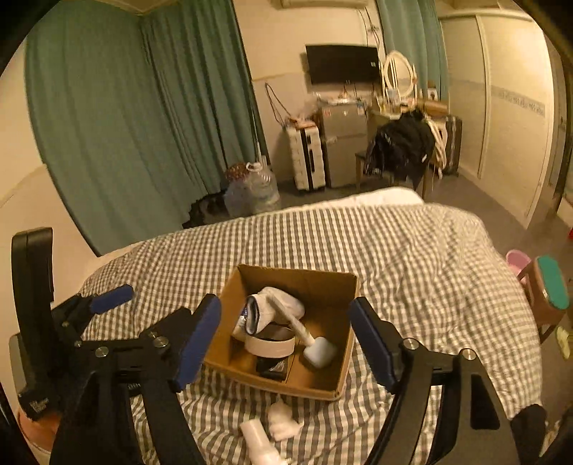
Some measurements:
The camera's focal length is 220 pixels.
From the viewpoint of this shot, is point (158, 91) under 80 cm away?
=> No.
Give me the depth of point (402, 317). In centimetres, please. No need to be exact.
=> About 37 cm.
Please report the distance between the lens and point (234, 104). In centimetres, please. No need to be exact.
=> About 189 cm.
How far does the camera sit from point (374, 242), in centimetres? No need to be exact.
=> About 52 cm.
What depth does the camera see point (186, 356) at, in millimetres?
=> About 64 mm.
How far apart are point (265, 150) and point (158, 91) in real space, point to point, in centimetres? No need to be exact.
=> About 138 cm.
